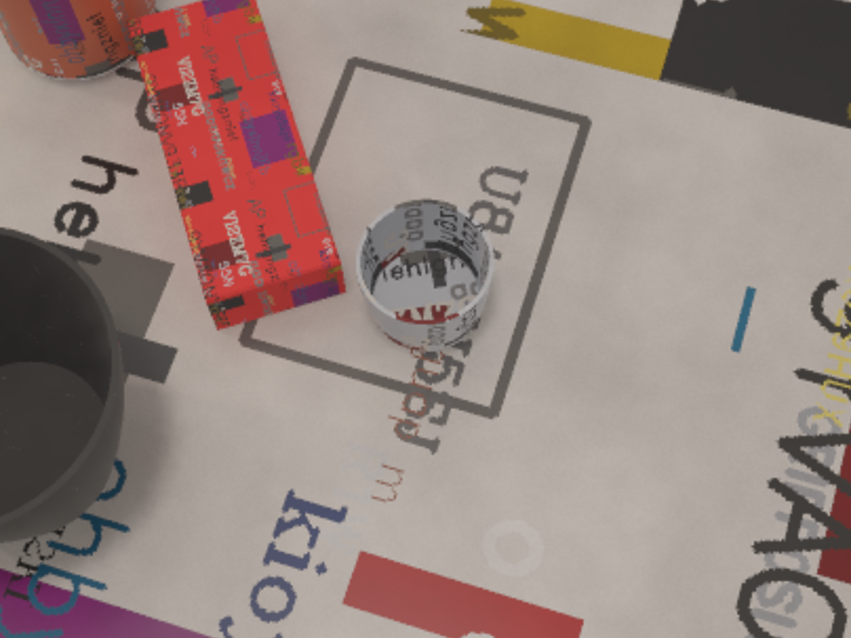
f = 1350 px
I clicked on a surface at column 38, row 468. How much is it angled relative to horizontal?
0 degrees

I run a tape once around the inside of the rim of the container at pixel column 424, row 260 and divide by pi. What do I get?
38mm

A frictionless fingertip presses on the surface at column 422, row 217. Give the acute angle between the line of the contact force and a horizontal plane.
4 degrees

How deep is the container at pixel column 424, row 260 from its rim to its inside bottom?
26mm

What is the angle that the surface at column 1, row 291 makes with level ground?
76 degrees

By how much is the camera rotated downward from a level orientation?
67 degrees

